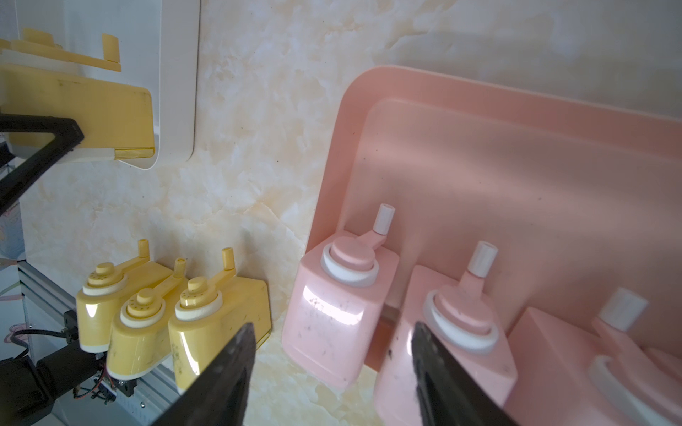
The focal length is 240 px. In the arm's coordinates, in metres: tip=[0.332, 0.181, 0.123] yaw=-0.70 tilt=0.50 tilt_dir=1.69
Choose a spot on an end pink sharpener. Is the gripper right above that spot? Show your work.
End pink sharpener: pixel (346, 269)
Where the gripper would land: (358, 300)
Error right in the picture ≈ -0.008 m
Error up in the picture ≈ 0.013 m
Picture right, in the arm's axes = (cos(yaw), sin(yaw)) = (cos(-0.70), sin(-0.70)) = (0.765, -0.644)
Picture up, in the arm's axes = (-sin(yaw), cos(yaw)) = (0.644, 0.765)
Move = error right × picture right + error up × picture up = -0.008 × (0.765, -0.644) + 0.013 × (0.644, 0.765) = (0.002, 0.015) m
Target = tip + move = (0.332, 0.181) + (0.002, 0.015) = (0.334, 0.196) m
Length of the move = √(0.002² + 0.015²) = 0.015 m
Lined up (within 0.02 m)? 0.015 < 0.02, so yes
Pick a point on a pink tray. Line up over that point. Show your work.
Pink tray: pixel (548, 176)
Where the gripper would land: (358, 300)
Error right in the picture ≈ 0.100 m
Error up in the picture ≈ 0.060 m
Picture right, in the arm's axes = (cos(yaw), sin(yaw)) = (cos(-0.70), sin(-0.70)) = (0.765, -0.644)
Picture up, in the arm's axes = (-sin(yaw), cos(yaw)) = (0.644, 0.765)
Move = error right × picture right + error up × picture up = 0.100 × (0.765, -0.644) + 0.060 × (0.644, 0.765) = (0.115, -0.019) m
Target = tip + move = (0.332, 0.181) + (0.115, -0.019) = (0.447, 0.162) m
Length of the move = √(0.115² + (-0.019)²) = 0.117 m
Lined up before moving (within 0.02 m)? 0.117 ≥ 0.02, so no
